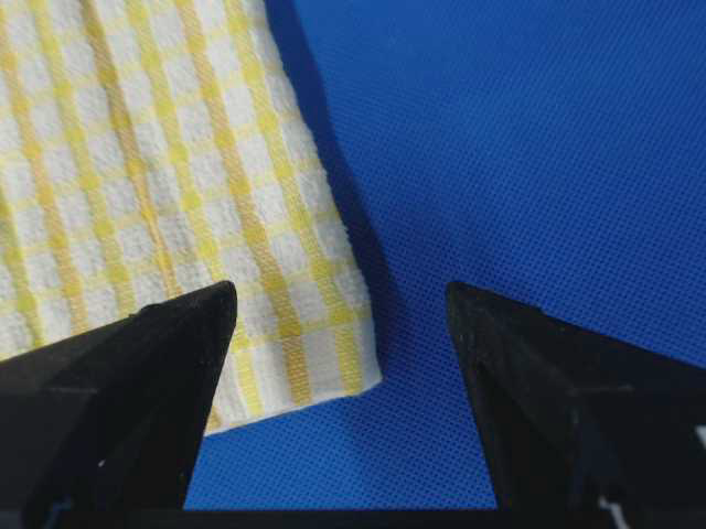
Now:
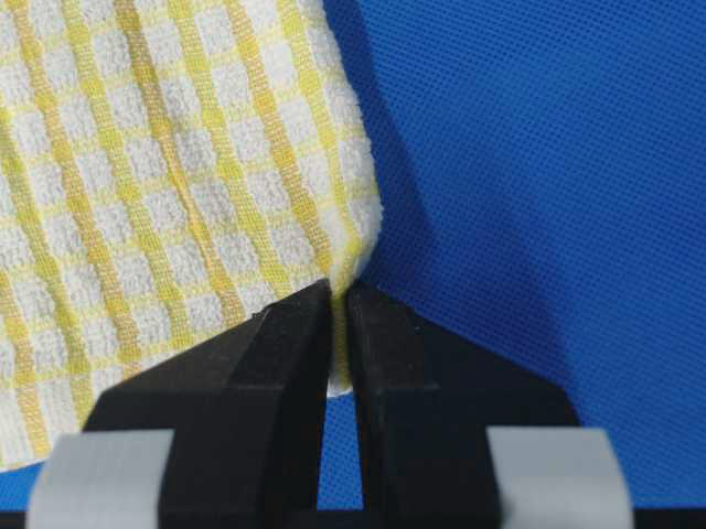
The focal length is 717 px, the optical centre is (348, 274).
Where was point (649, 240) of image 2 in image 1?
[590, 260]
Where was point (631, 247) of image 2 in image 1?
[574, 267]
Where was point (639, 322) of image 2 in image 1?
hidden
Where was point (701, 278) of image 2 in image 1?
[639, 293]
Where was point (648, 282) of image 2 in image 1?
[591, 299]
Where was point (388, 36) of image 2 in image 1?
[347, 84]
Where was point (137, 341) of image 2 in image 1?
hidden
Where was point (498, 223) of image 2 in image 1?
[451, 248]
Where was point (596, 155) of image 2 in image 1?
[538, 185]
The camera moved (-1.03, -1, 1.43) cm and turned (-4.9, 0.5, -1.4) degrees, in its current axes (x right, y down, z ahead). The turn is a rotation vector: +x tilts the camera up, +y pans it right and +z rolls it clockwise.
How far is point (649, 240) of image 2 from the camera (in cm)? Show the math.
Match in image 1: (590, 260)
Lens distortion: small
With the camera's turn undone = (590, 260) rotated by (4.9, -0.5, 1.4) degrees = (585, 204)
Parallax in x = 585 - 649 = -64 px
Pixels from centre = 585 - 348 = 237 px
Depth = (focal length · move right - pixels from centre · move ahead) / parallax = (717 · (-1.03) - 237 · 1.43) / (-64) = (-738.51 - 338.91) / (-64) = -1077.42 / (-64) = 16.8 cm
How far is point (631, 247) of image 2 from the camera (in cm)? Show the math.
Match in image 1: (574, 267)
Lens distortion: small
With the camera's turn undone = (574, 267) rotated by (4.9, -0.5, 1.4) degrees = (569, 211)
Parallax in x = 569 - 631 = -62 px
Pixels from centre = 569 - 348 = 221 px
Depth = (focal length · move right - pixels from centre · move ahead) / parallax = (717 · (-1.03) - 221 · 1.43) / (-62) = (-738.51 - 316.03) / (-62) = -1054.54 / (-62) = 17.0 cm
